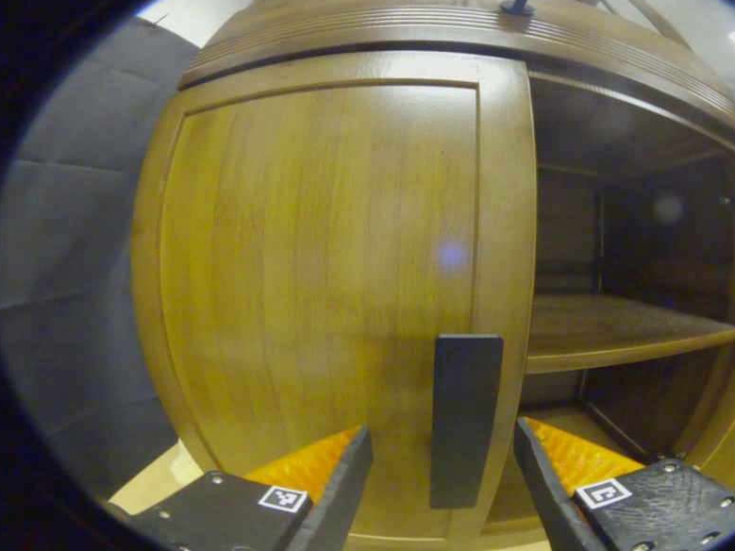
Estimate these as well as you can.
(1) Need depth of the spot at (296, 324) from the camera. Answer in a sentence.
Solution: The camera is 155mm from the spot at (296, 324).
(2) What's the depth to the spot at (326, 376)? Tell me briefly.
Solution: Maybe 157mm.
(3) At what distance from the camera does the spot at (303, 265) appear? Tell me briefly.
Solution: Maybe 151mm.
(4) Does the spot at (379, 229) lie beyond 72mm of the camera?
Solution: yes
(5) Estimate the distance from the camera to the spot at (354, 191). Tell me briefly.
Solution: About 142mm from the camera.
